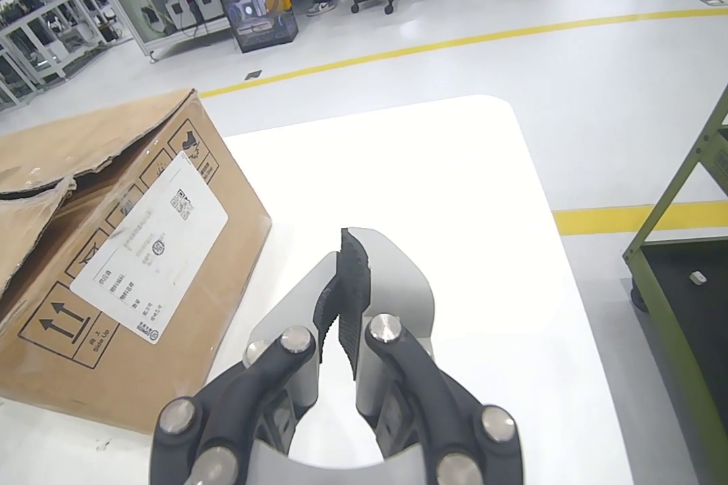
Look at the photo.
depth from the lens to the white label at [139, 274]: 21.8 centimeters
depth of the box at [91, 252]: 18.8 centimeters
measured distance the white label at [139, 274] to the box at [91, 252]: 3.5 centimeters
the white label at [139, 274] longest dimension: 12.2 centimeters
